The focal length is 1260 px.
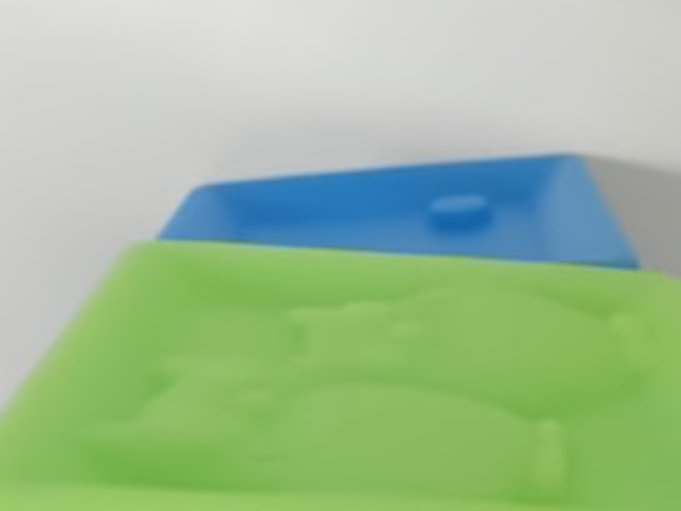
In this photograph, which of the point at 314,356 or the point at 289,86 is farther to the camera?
the point at 289,86

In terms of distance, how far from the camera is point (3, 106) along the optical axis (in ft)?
0.581

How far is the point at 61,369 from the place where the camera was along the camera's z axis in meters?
0.093

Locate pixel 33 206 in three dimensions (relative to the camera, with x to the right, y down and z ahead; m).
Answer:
(-0.043, -0.007, 0.181)

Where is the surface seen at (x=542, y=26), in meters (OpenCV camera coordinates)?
(0.027, -0.031, 0.170)

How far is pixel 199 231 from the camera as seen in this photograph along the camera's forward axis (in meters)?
0.158

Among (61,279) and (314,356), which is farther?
(61,279)

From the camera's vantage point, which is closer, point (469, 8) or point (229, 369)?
point (229, 369)

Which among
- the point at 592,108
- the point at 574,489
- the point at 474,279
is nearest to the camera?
the point at 574,489

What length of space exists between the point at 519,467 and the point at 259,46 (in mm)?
103

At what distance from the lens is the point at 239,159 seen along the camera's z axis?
6.97 inches

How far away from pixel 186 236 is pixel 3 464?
0.078m

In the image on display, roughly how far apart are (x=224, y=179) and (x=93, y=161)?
1.8cm

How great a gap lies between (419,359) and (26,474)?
3.3 cm

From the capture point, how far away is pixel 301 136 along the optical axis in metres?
0.176

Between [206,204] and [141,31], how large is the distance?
1.00 inches

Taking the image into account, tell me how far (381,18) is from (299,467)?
0.330 feet

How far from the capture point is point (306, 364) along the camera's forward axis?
0.317ft

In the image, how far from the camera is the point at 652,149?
0.173m

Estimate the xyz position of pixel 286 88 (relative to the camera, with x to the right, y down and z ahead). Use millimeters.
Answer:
(-7, -23, 174)

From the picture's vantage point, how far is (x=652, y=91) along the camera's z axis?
0.171 meters

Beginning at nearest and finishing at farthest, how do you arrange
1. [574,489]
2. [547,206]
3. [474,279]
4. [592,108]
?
[574,489] < [474,279] < [547,206] < [592,108]

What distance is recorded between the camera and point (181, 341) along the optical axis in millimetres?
100
